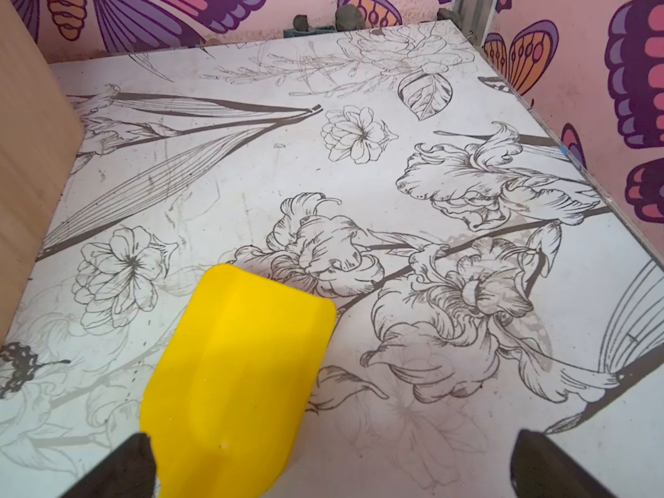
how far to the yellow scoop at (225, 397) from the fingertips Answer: 8.3 cm
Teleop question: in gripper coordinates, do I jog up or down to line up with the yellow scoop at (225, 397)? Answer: down
